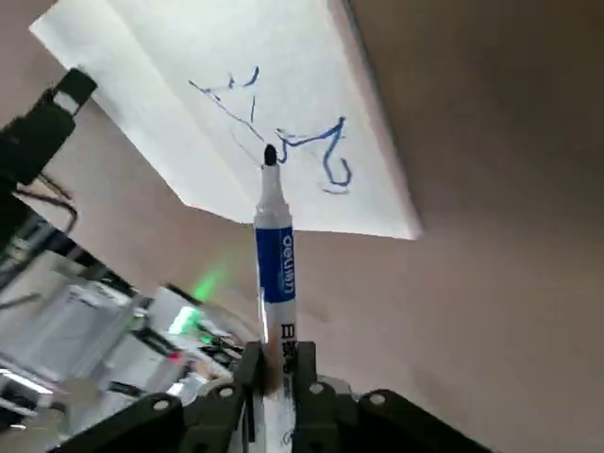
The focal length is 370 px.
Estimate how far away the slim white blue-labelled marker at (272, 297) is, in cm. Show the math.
Physical size ≈ 1.3 cm
Opposite edges: (259, 298), (295, 296)
Apparent size = sqrt((295 - 259)^2 + (298 - 296)^2) = 36 px
Distance = focal length * physical size / apparent size = 370 * 1.3 / 36 = 13.4 cm
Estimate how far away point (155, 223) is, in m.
0.579
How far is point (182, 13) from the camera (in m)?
0.195
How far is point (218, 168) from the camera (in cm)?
30.4
